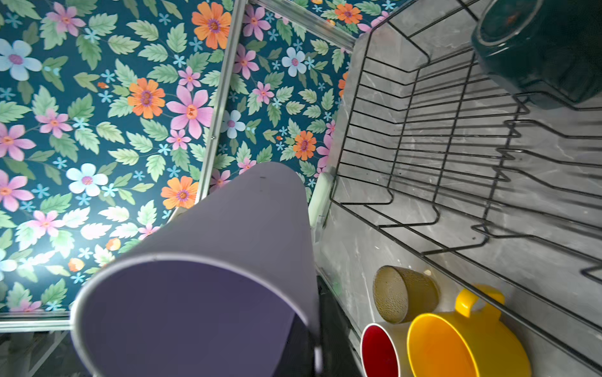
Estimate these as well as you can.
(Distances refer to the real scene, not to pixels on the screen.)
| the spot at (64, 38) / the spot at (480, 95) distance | 0.949 m |
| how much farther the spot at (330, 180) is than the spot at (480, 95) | 0.363 m |
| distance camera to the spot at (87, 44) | 0.599 m |
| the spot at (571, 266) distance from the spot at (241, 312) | 0.315 m |
